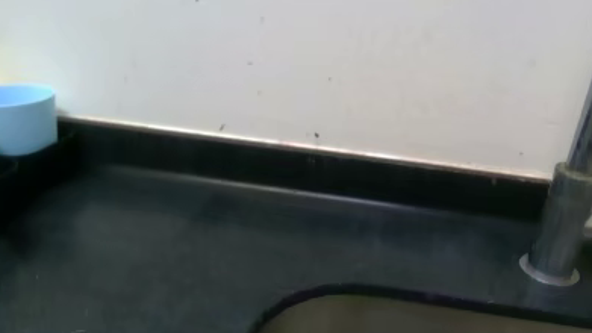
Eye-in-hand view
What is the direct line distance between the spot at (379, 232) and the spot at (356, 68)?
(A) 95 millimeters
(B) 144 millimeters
B
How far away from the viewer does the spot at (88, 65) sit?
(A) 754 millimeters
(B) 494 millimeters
B
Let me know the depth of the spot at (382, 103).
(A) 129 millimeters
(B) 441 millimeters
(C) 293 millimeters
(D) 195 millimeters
B
